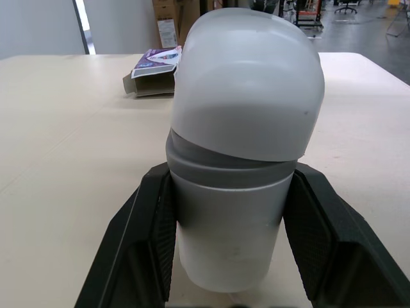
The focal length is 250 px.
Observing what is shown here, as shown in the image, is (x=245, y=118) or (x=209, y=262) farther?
(x=209, y=262)

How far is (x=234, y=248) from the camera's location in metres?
0.082

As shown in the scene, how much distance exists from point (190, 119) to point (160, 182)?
0.073 feet

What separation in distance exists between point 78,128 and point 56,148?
0.131ft

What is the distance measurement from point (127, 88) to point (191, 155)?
31.9 centimetres

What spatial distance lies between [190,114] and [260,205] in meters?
0.033

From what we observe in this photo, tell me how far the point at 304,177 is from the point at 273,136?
0.073 feet

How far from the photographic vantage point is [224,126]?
2.46 inches

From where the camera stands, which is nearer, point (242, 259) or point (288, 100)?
point (288, 100)

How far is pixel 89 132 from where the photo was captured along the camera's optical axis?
11.00 inches

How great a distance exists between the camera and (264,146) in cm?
6.4

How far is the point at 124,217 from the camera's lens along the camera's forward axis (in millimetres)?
65

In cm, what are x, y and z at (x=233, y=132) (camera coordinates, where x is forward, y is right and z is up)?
(6.3, 0.7, 0.5)

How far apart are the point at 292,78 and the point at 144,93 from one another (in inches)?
12.24

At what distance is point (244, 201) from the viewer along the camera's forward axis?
7.1 cm

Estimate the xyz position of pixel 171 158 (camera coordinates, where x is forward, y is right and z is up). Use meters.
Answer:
(0.074, -0.010, -0.001)

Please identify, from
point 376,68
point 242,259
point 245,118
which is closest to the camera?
point 245,118

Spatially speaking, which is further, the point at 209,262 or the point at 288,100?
the point at 209,262

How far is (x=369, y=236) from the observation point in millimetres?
61

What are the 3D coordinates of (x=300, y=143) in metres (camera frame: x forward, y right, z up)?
(0.069, 0.026, 0.003)

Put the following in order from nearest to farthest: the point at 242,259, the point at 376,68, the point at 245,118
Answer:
the point at 245,118
the point at 242,259
the point at 376,68

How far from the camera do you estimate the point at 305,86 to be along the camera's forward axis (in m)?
0.064

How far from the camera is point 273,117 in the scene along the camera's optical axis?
6.2cm
